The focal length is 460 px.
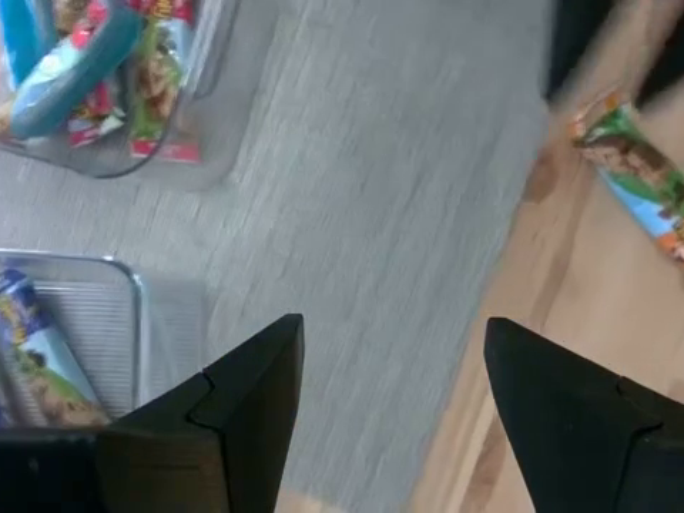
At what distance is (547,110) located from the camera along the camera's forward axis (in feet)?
0.946

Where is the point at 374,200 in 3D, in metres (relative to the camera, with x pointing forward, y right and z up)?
(0.299, 0.021, 0.036)

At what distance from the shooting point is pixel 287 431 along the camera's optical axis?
0.091 m

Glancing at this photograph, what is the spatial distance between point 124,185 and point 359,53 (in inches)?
7.12

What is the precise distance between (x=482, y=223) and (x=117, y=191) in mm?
244

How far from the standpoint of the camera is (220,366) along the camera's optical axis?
7.9 centimetres

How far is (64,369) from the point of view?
300 millimetres

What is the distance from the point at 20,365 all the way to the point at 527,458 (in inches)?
12.81

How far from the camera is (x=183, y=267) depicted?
311 mm

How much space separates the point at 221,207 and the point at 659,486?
28.9 centimetres

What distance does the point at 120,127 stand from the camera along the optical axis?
30.7 cm

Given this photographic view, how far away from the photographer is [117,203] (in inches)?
12.53

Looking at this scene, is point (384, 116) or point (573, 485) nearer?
point (573, 485)

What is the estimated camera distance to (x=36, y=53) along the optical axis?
30.5 cm

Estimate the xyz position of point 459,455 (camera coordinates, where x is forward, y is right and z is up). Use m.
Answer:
(0.287, 0.075, -0.126)

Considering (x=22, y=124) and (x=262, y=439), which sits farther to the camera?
(x=22, y=124)

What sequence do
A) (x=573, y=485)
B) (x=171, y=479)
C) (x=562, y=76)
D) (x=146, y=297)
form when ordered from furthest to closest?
(x=146, y=297) → (x=562, y=76) → (x=573, y=485) → (x=171, y=479)
